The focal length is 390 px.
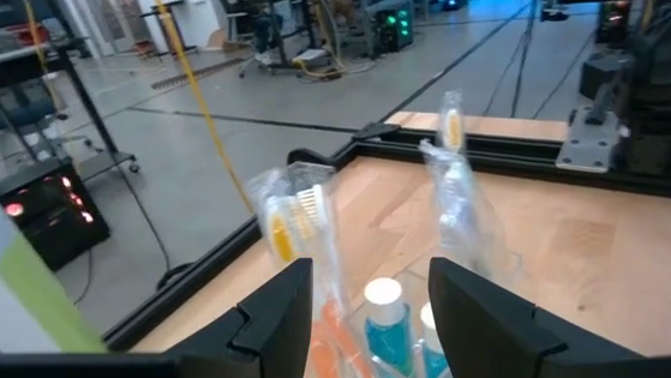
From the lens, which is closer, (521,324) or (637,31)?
(521,324)

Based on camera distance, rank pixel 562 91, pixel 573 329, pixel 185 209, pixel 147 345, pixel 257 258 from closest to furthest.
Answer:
pixel 573 329, pixel 147 345, pixel 257 258, pixel 185 209, pixel 562 91

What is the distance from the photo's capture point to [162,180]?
2682 millimetres

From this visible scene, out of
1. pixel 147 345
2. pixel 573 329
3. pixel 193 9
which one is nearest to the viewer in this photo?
pixel 573 329

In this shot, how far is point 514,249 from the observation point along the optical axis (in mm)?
381

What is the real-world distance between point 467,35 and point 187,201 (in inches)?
150.96

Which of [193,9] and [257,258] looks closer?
[257,258]

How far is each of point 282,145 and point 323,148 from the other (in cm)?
33.7

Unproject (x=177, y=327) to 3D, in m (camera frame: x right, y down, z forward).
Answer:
(-0.154, 0.134, 0.370)

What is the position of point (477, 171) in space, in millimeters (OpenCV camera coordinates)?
(187, -24, 517)

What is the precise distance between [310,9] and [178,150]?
256.7cm

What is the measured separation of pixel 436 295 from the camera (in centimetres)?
9.9

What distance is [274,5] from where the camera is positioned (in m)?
4.480

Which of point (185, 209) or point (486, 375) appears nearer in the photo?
point (486, 375)

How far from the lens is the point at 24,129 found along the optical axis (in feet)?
9.289

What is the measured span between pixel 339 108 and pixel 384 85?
59.7cm

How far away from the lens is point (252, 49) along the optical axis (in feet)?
16.848

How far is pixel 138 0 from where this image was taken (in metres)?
5.471

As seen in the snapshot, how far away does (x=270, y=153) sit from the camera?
276.8cm

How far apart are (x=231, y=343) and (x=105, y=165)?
321.4cm

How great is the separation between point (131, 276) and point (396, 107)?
219.9 centimetres

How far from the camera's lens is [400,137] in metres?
0.617

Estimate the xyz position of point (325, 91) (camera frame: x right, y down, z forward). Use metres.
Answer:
(-0.094, -0.935, 3.783)
